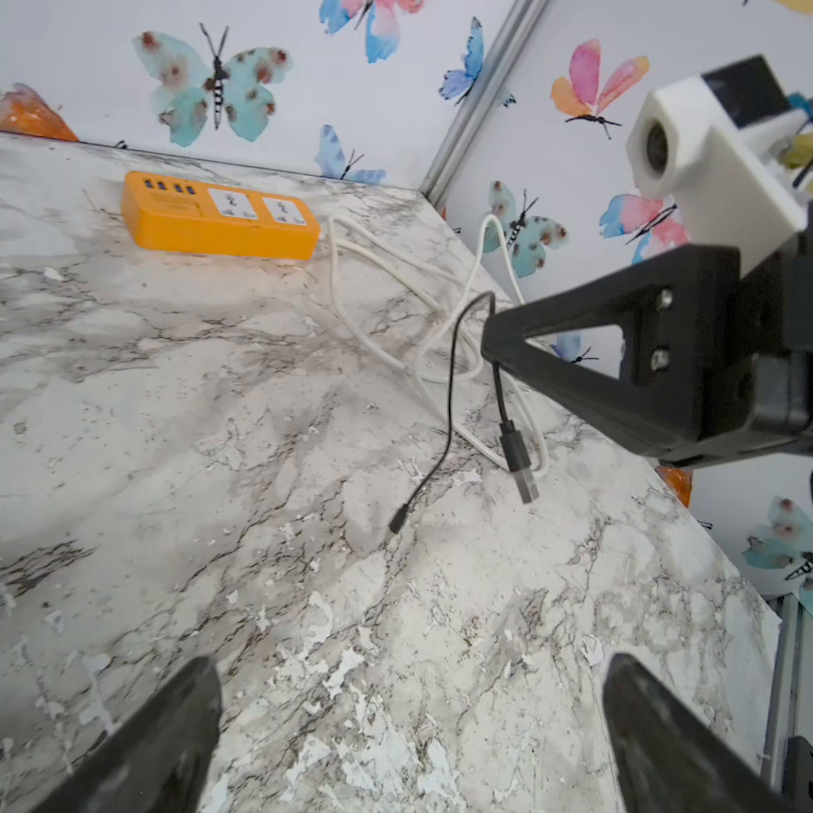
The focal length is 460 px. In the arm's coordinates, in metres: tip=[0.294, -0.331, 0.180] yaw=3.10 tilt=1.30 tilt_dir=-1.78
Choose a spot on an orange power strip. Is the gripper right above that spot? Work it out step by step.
Orange power strip: pixel (179, 215)
Where the gripper would land: (214, 791)
Offset right in the image ~ -0.127 m
Offset up in the image ~ 0.319 m
Image right, in the arm's axes = (cos(yaw), sin(yaw)) = (cos(3.10), sin(3.10)) = (-0.999, 0.042)
Image up, in the arm's axes = (-sin(yaw), cos(yaw)) = (-0.042, -0.999)
Move = offset right * image right + offset up * image up = -0.127 * (-0.999, 0.042) + 0.319 * (-0.042, -0.999) = (0.113, -0.324) m
Target = tip + move = (0.294, -0.331) + (0.113, -0.324) = (0.407, -0.655) m
Distance to move = sqrt(0.113**2 + (-0.324)**2) = 0.343 m
Lined up (within 0.02 m)? 0.343 >= 0.02, so no
